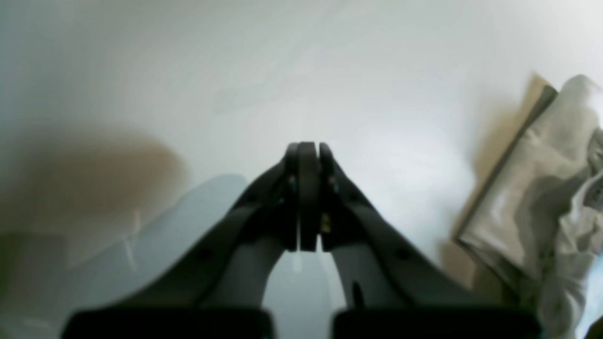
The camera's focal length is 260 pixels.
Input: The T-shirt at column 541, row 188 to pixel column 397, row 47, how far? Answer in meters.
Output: 0.182
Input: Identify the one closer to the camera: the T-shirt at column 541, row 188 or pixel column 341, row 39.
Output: pixel column 341, row 39
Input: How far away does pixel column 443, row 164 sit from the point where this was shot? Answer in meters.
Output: 0.225
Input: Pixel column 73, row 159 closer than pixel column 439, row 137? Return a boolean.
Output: True
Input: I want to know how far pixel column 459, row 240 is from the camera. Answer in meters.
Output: 0.229
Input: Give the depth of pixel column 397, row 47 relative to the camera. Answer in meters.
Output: 0.211
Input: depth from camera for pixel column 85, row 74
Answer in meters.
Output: 0.142
